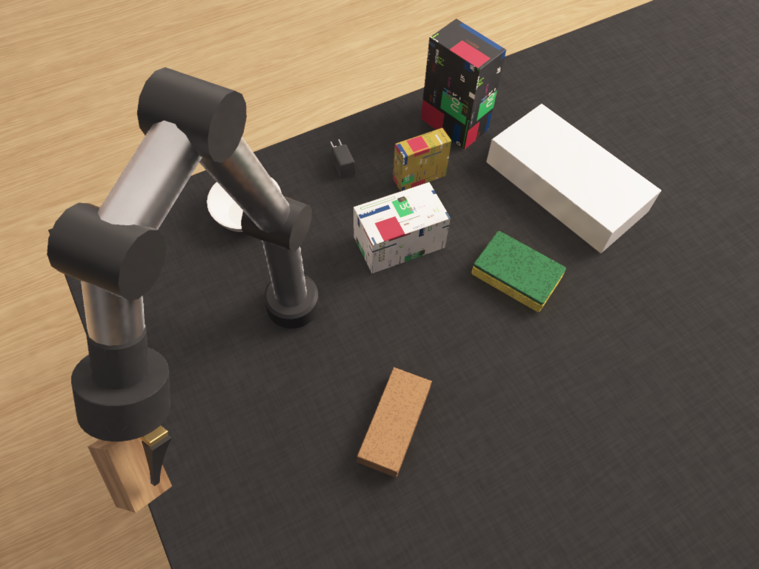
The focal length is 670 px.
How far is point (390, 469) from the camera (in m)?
0.759
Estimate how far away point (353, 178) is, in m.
1.005
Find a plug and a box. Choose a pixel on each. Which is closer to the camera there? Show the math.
Plug: pixel (343, 161), depth ≈ 97.9 cm
Box: pixel (400, 227), depth ≈ 87.4 cm
Depths: 87.4 < 97.9
Answer: box
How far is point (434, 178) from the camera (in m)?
1.004
